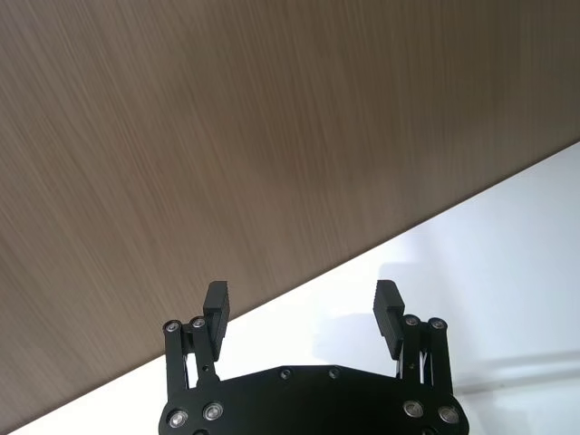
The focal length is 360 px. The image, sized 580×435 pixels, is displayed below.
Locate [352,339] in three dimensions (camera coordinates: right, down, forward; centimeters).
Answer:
(6.2, 11.7, 34.8)

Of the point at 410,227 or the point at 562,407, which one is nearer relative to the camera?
the point at 562,407

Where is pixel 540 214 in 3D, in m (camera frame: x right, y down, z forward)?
(0.314, -0.006, 0.441)

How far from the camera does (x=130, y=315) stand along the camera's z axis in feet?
1.199

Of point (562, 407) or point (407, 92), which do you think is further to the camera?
point (407, 92)

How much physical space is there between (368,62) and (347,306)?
10.64 inches

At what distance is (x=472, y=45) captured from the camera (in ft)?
1.468

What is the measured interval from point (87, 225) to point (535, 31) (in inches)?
23.87

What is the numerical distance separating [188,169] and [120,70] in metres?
0.102

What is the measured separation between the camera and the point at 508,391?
0.262 metres

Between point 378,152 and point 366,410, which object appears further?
point 378,152

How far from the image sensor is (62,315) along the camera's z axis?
1.108 feet

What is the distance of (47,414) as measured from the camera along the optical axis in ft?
1.181

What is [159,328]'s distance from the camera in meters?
0.384

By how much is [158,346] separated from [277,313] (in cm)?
13.6

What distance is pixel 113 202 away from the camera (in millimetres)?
327

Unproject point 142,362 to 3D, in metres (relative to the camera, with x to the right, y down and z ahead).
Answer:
(-0.160, 0.157, 0.388)

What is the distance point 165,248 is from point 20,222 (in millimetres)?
123

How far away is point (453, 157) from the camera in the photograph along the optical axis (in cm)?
49.3

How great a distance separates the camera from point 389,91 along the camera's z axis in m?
0.417

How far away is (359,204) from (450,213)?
14.9 centimetres

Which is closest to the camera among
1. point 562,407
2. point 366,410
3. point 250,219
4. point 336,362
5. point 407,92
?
point 366,410

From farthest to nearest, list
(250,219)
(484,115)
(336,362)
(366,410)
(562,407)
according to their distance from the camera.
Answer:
(484,115)
(250,219)
(336,362)
(562,407)
(366,410)
